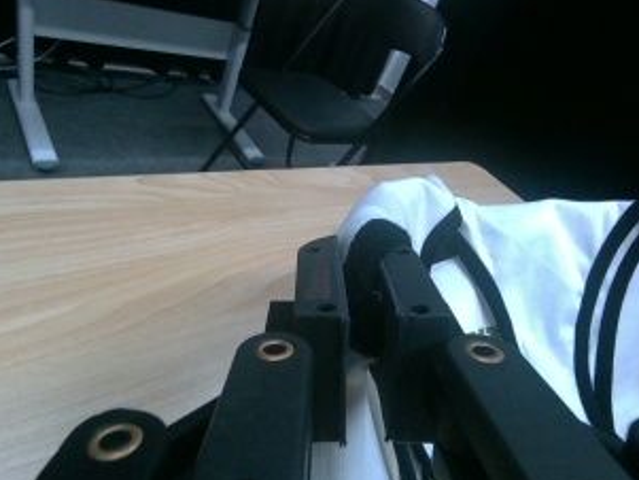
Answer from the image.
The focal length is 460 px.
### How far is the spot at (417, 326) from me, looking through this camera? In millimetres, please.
77

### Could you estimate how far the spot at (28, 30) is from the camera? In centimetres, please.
138.3

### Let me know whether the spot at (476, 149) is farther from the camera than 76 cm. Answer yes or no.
yes

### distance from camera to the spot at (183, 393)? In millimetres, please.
235

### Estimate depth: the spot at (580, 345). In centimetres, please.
26.2

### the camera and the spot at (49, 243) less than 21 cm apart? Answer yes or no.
no

